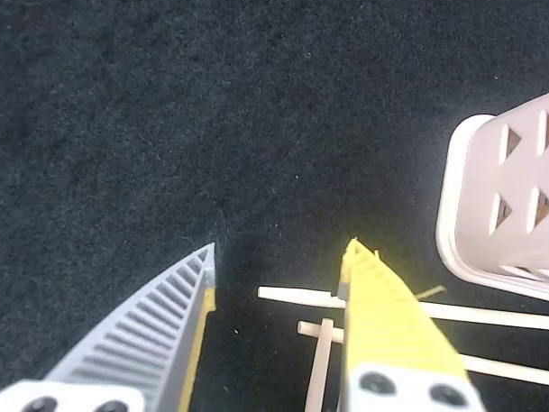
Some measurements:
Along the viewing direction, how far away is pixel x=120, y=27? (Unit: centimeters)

15.3 centimeters

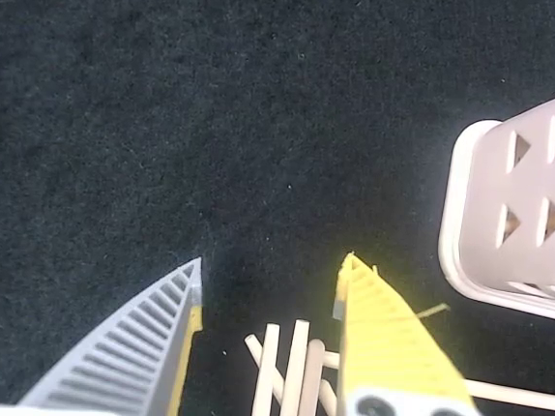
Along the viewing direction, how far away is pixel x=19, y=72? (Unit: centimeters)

14.4 centimeters

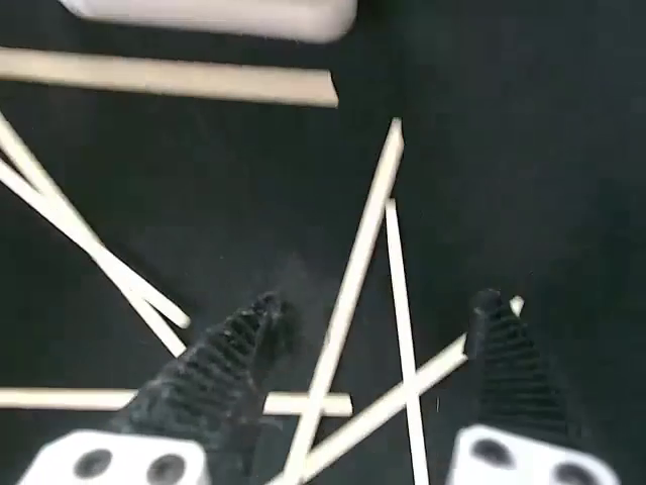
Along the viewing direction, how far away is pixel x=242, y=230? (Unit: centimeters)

20.7 centimeters

